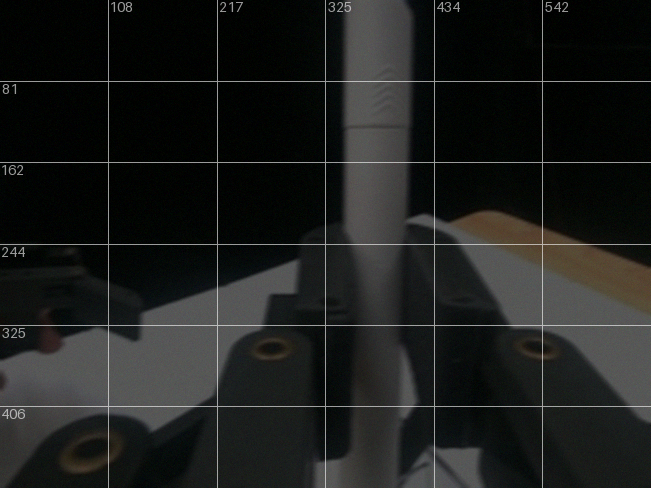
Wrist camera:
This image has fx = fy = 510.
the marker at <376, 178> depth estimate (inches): 4
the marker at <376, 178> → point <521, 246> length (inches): 19
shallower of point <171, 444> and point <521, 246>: point <171, 444>
